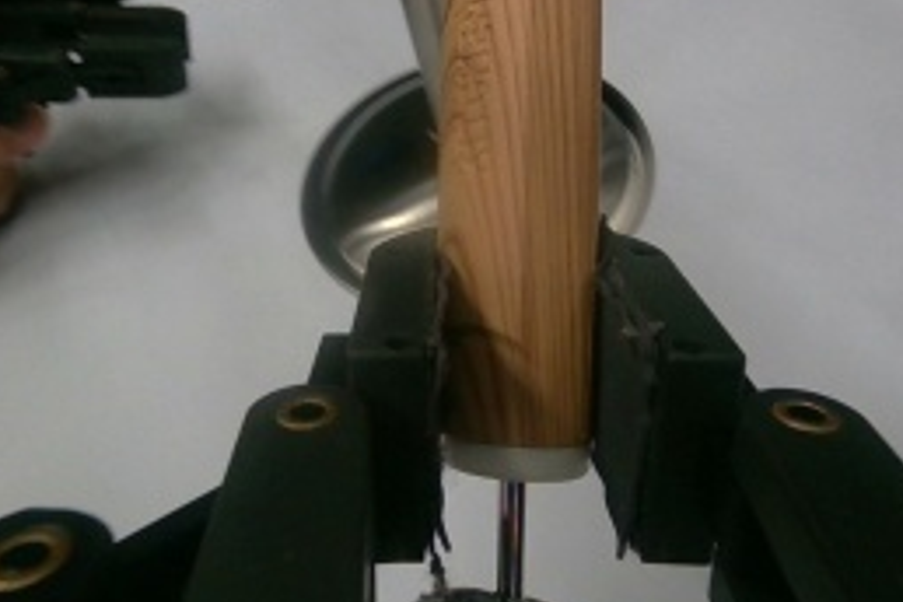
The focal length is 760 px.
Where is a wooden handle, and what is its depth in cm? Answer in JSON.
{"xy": [523, 22], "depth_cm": 9.6}
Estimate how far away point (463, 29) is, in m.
0.101
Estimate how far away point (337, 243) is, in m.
0.306
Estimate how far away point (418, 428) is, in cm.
7.8
